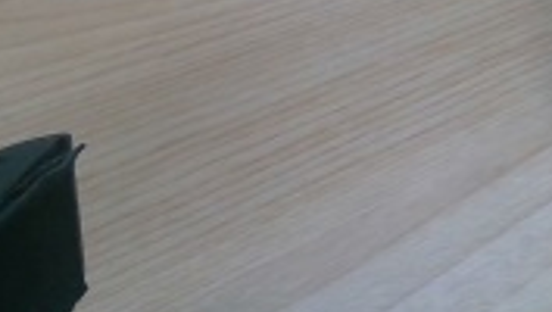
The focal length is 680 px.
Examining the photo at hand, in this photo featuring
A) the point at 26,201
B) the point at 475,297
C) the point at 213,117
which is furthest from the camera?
the point at 213,117

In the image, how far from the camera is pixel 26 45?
0.538ft

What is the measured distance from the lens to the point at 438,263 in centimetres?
13.5

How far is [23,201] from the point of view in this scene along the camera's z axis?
80 mm

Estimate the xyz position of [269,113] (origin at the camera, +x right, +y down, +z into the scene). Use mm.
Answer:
(-1, -10, 153)

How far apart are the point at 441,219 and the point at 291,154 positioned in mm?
35

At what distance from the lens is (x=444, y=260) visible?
13.5 cm

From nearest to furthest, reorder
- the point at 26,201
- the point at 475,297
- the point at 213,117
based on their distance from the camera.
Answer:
the point at 26,201
the point at 475,297
the point at 213,117

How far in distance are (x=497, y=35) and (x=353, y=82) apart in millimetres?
40

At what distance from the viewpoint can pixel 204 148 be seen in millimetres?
149

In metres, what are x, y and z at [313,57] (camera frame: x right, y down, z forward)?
(0.009, -0.024, 0.162)

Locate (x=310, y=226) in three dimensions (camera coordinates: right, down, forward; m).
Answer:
(0.007, 0.014, 0.139)

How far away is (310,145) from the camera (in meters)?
0.15

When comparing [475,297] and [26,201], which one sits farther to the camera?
[475,297]

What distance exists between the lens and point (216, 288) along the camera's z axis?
0.13 m

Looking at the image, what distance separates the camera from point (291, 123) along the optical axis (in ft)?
0.50

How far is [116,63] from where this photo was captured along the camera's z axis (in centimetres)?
16.1

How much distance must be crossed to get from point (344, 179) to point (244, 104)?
0.096ft

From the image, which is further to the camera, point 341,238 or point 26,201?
point 341,238

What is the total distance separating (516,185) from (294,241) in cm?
4.9

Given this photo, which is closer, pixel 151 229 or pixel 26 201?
pixel 26 201
